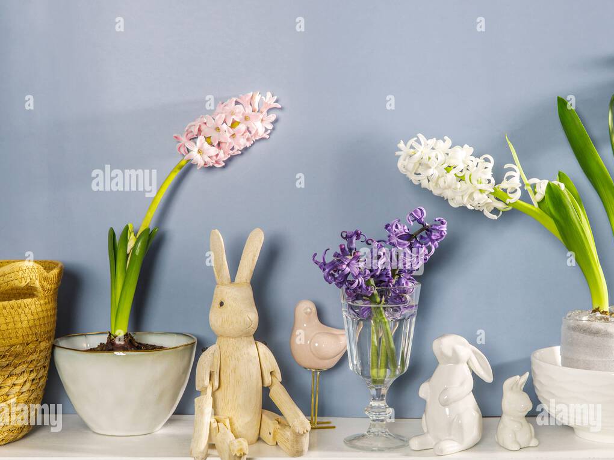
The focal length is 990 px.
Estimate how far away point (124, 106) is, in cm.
108.6
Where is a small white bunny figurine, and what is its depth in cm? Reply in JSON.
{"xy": [452, 397], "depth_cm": 98.0}
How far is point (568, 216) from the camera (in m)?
1.019
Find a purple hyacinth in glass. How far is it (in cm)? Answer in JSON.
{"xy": [380, 308], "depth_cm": 99.7}
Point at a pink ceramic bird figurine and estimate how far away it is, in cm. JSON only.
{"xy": [315, 351], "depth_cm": 104.3}
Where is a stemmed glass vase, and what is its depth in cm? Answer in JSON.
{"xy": [380, 355], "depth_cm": 100.8}
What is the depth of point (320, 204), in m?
1.088
